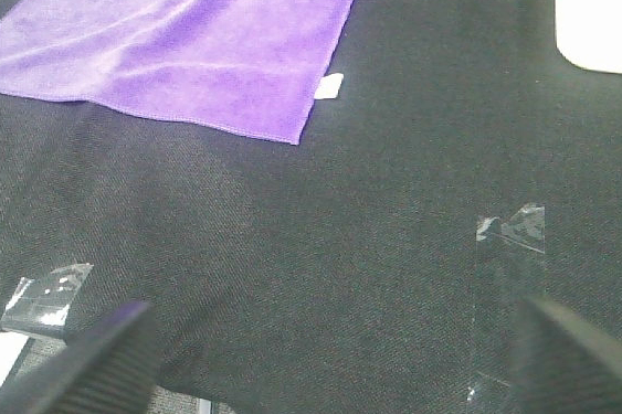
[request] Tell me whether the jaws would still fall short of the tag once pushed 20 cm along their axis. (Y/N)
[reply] Y
